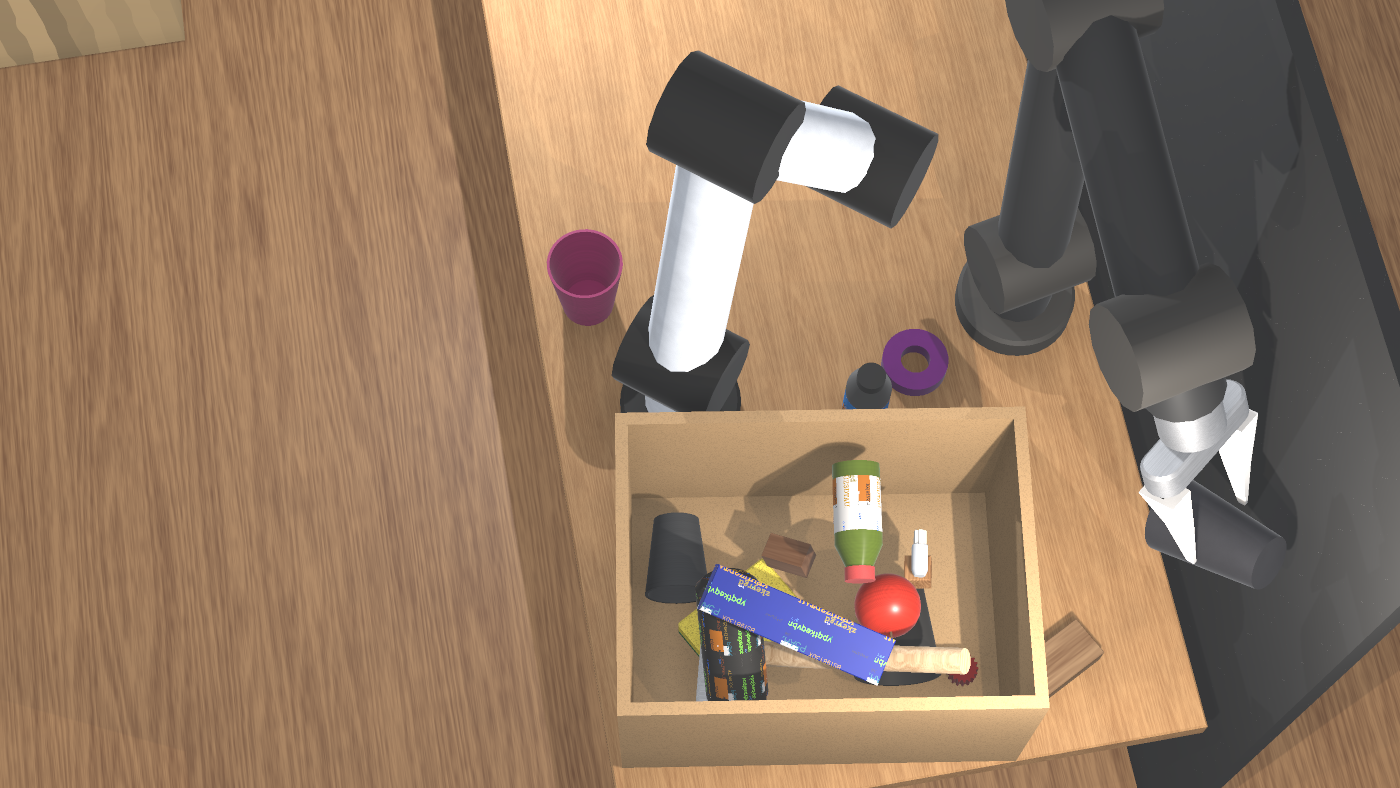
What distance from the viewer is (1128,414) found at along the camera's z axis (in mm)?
2657

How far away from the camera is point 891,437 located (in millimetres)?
2220

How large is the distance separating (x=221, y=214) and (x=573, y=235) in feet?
3.267

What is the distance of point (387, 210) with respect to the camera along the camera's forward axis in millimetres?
3214

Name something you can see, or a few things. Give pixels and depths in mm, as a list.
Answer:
- block (788,555): 2286 mm
- box (796,624): 2111 mm

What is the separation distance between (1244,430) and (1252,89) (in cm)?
31.3

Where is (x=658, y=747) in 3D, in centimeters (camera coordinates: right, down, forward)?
(-4.1, 34.5, 218.7)

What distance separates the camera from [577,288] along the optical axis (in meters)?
2.463

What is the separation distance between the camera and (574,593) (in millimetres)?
3004

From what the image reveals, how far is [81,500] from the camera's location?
304.5 centimetres

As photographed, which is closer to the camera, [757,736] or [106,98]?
[757,736]

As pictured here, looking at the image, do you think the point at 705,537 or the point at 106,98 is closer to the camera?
the point at 705,537

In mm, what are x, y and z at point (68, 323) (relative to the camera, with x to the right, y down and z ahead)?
(-886, -99, 3143)

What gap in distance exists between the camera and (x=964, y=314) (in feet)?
7.961

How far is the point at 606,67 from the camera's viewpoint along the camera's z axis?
8.437 feet

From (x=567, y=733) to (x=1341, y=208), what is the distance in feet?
4.606

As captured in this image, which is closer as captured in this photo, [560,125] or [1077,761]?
[560,125]

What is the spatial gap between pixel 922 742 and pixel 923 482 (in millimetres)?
293
